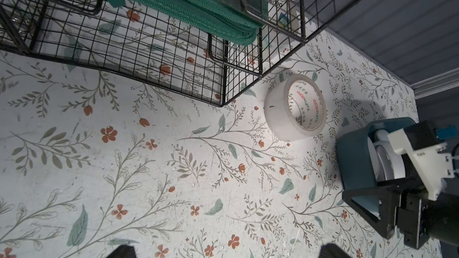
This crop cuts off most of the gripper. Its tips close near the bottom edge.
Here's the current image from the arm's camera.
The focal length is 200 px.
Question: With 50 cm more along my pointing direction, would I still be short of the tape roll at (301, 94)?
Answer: no

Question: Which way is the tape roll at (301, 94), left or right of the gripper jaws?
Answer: right

